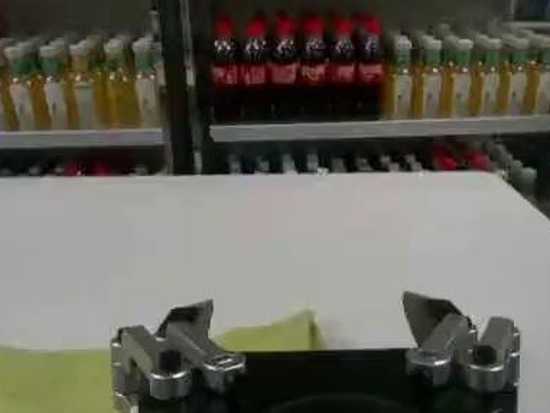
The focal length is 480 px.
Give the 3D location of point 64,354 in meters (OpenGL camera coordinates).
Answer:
(-0.153, -0.108, -0.355)

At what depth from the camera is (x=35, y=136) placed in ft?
3.791

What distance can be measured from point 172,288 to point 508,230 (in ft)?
1.205

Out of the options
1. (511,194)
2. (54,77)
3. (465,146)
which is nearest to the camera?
(511,194)

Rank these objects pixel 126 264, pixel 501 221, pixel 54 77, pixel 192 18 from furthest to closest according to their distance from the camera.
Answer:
pixel 54 77
pixel 192 18
pixel 501 221
pixel 126 264

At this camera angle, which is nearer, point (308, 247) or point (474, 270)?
point (474, 270)

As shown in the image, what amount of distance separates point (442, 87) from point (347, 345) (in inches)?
37.93

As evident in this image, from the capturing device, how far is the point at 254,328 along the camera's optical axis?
0.369 meters

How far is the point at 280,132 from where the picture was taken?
1167 mm

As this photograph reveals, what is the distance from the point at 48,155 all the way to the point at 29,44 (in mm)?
335

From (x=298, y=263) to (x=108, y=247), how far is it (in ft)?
0.654

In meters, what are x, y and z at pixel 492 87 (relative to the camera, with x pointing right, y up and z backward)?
(0.541, 0.295, -1.155)

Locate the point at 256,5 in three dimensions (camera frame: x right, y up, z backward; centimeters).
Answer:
(-5.1, 55.8, -133.1)

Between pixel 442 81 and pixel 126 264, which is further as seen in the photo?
pixel 442 81

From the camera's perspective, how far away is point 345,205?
58.9cm

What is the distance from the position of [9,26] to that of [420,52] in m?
1.114

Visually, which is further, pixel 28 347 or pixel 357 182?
pixel 357 182

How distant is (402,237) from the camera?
511 millimetres

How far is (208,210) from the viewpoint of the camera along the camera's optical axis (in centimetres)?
58.9

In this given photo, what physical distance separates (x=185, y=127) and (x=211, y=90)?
0.142 m

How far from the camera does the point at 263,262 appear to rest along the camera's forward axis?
47.4cm

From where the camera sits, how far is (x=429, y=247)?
1.605 ft

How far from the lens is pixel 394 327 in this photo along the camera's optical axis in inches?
14.78
